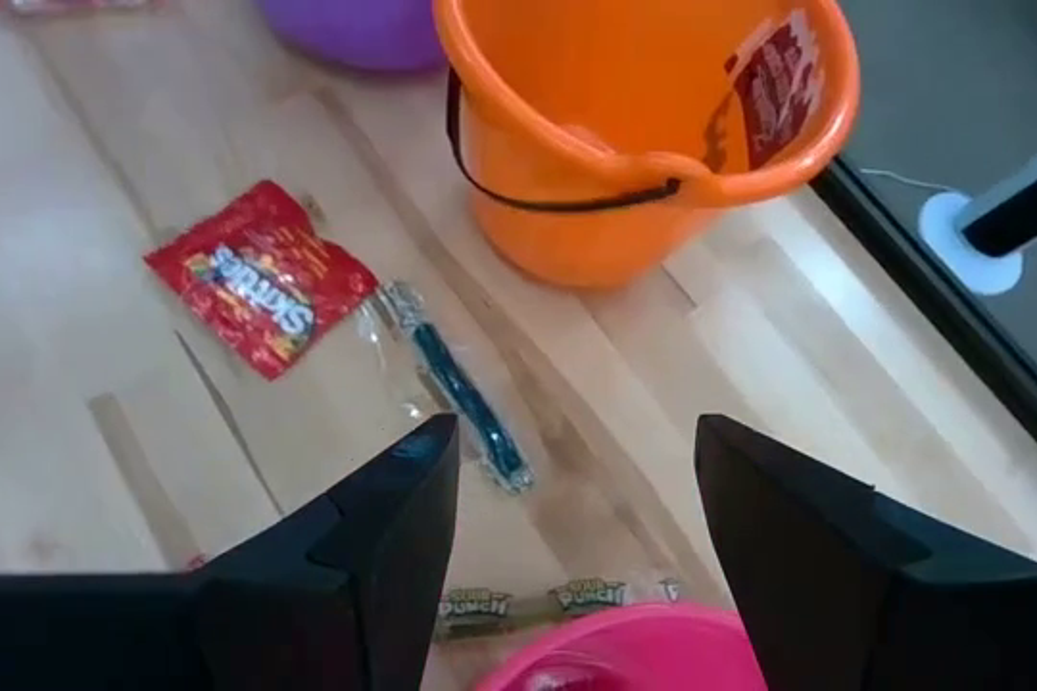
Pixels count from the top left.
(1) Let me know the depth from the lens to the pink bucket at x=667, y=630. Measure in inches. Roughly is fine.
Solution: Somewhere near 7 in.
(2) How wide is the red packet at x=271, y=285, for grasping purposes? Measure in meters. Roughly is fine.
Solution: Looks like 0.08 m.
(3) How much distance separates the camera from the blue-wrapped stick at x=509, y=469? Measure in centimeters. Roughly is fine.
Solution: The blue-wrapped stick at x=509, y=469 sits about 29 cm away.
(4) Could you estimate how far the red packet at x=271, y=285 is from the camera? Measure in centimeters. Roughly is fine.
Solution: It's 30 cm away.
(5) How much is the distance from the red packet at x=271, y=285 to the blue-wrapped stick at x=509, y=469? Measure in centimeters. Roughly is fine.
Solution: Roughly 14 cm.
